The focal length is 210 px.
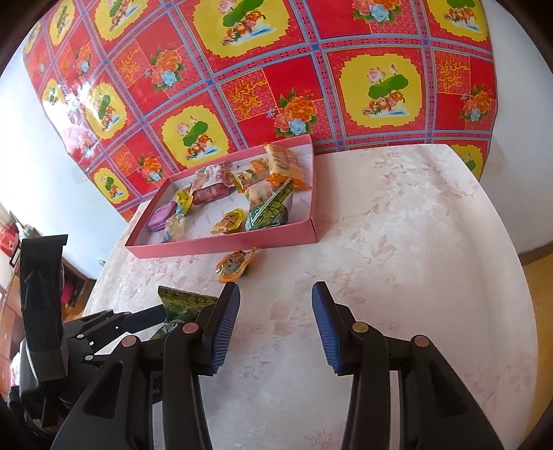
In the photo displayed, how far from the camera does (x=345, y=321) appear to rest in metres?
0.08

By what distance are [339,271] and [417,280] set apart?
67mm

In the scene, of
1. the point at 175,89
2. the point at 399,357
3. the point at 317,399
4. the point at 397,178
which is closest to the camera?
the point at 399,357

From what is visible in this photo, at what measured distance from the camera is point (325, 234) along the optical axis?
0.653 feet

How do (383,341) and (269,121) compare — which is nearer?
(383,341)

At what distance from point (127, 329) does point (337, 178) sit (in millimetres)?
285

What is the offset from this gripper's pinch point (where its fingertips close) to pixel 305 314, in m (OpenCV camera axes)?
(0.021, 0.028, 0.026)

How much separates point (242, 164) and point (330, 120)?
0.15 m

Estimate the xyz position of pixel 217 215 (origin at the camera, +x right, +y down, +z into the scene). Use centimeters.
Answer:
(-7.9, -2.2, 27.4)

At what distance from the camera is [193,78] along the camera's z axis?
221 mm

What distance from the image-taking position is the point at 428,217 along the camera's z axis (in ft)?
0.54

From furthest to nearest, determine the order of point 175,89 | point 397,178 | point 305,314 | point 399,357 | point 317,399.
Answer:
point 175,89 → point 397,178 → point 305,314 → point 317,399 → point 399,357

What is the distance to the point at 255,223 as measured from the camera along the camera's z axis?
0.18m

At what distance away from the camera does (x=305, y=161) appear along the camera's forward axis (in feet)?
0.94

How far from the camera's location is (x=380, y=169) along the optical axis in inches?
9.00

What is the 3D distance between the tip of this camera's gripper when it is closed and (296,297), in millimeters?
45

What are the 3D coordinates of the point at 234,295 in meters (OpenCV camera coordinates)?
(-0.022, 0.033, 0.106)

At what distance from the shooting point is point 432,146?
230 millimetres

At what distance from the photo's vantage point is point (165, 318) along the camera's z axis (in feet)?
0.58

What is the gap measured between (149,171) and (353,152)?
37.5cm

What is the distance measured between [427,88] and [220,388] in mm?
401

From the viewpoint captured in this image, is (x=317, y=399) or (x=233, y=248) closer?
(x=317, y=399)

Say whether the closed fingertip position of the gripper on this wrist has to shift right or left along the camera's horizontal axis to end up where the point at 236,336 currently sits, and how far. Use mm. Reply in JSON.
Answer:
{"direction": "left", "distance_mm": 35}

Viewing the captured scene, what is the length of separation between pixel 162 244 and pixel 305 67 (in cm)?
28.1

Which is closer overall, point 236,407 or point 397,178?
point 236,407

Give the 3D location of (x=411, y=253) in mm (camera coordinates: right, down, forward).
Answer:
(113, 18, 152)

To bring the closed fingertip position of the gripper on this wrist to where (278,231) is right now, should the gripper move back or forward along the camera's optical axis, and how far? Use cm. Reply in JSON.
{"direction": "forward", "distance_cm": 5.4}
